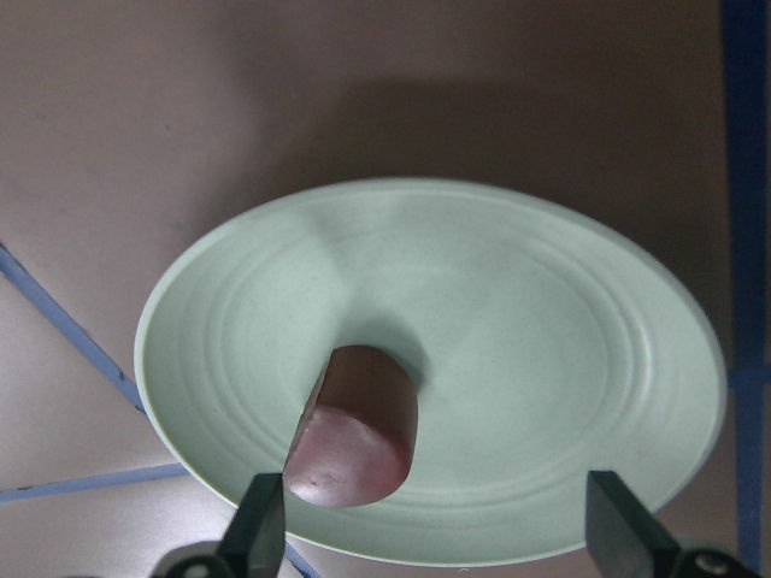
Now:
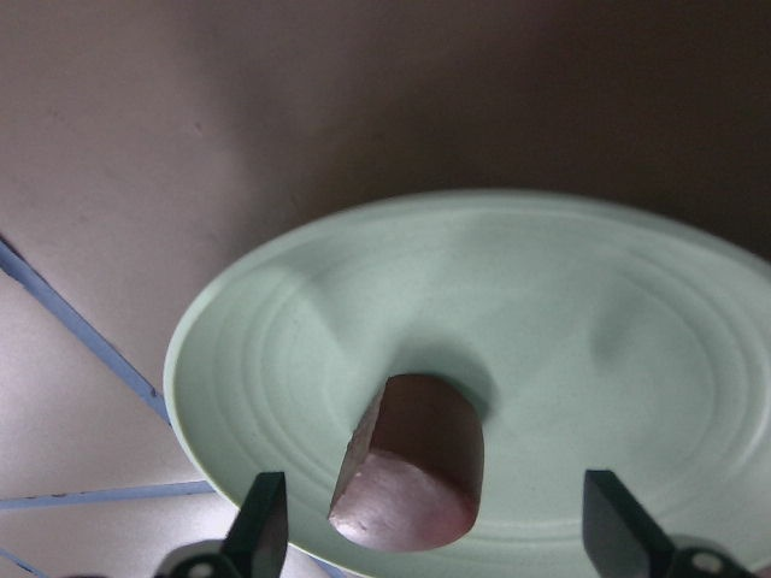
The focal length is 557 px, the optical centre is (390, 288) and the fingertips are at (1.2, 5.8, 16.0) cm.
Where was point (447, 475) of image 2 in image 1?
[383, 425]
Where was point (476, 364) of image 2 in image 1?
[409, 336]
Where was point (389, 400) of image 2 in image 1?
[333, 367]
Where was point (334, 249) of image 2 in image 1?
[284, 233]
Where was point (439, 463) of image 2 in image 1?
[376, 416]
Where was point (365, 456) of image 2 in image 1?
[312, 413]
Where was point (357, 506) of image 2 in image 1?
[306, 462]
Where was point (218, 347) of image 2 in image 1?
[183, 326]
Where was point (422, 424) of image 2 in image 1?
[361, 385]
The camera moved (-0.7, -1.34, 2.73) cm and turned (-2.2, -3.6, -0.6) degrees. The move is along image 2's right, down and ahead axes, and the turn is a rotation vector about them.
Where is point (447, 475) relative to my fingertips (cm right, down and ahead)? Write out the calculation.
In image 1: (383, 425)
Lens distortion: small
Corrected for the turn = (383, 425) rotated by (2.2, 3.6, 0.6) degrees = (417, 403)
Parallax in y = 403 - 475 = -72 px
Pixels from centre = 403 - 288 = 115 px
Depth = (focal length · move down - pixels from centre · move ahead) / parallax = (557 · (-1.34) - 115 · 2.73) / (-72) = (-746.38 - 313.95) / (-72) = -1060.33 / (-72) = 14.7 cm
Right of the camera = (x - centre x) · depth / focal length = (447 - 390) · 14.7 / 557 = 1.5 cm
Down from the camera = (y - centre y) · depth / focal length = (475 - 288) · 14.7 / 557 = 4.9 cm
Offset = (right, down, depth) - fingertips = (1.5, 4.9, 14.7) - (1.2, 5.8, 16.0) = (0.3, -0.9, -1.3) cm
Between the fingers? maybe
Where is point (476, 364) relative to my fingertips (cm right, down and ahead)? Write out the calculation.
In image 1: (409, 336)
Lens distortion: small
Corrected for the turn = (409, 336) rotated by (2.2, 3.6, 0.6) degrees = (444, 315)
Parallax in y = 315 - 364 = -49 px
Pixels from centre = 315 - 288 = 27 px
Depth = (focal length · move down - pixels from centre · move ahead) / parallax = (557 · (-1.34) - 27 · 2.73) / (-49) = (-746.38 - 73.71) / (-49) = -820.09 / (-49) = 16.7 cm
Right of the camera = (x - centre x) · depth / focal length = (476 - 390) · 16.7 / 557 = 2.6 cm
Down from the camera = (y - centre y) · depth / focal length = (364 - 288) · 16.7 / 557 = 2.3 cm
Offset = (right, down, depth) - fingertips = (2.6, 2.3, 16.7) - (1.2, 5.8, 16.0) = (1.4, -3.5, 0.7) cm
Between the fingers? no
